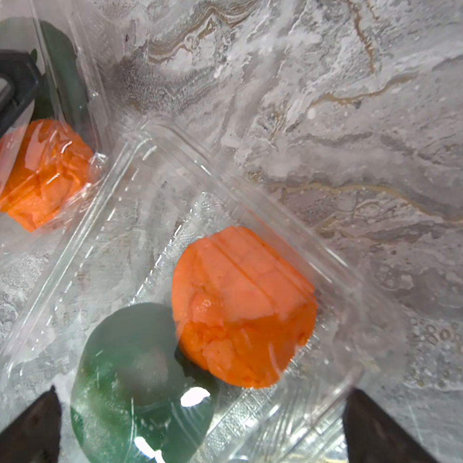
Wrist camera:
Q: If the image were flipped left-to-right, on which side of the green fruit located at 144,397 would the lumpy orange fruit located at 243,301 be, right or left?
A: left
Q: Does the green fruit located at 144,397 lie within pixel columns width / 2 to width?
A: no
